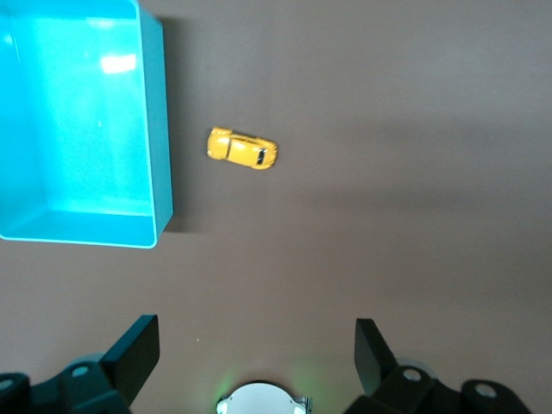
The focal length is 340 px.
**What's the 3D distance the turquoise bin seen at (160, 130) to the yellow beetle car seen at (243, 150), in cm? A rough figure will do. Leave out the unit.**
13

**how far is the spot at (150, 88) from the spot at (398, 258) in real life
(in cm) A rough figure will do. Leave out the unit.**
47

**What's the range from the camera to the spot at (67, 225), in cm? A rough figure will do. Leave out the unit.**
53

**Where along the depth axis is the turquoise bin seen at (160, 130), counting from the camera, in cm? A rough figure will do. Leave out the unit.**
49

**Give me the range from the camera to the yellow beetle car seen at (243, 150). (in cm) A rough figure will do. Leave out the unit.**
50

**What's the spatial distance between the spot at (529, 33) and the spot at (276, 172), in cm? A rough figure will do. Leave out the unit.**
41

**closer one? the spot at (120, 32) / the spot at (398, 258)**
spot at (120, 32)

**Which has the larger depth value, the spot at (344, 165) or the spot at (150, 88)?**
spot at (344, 165)

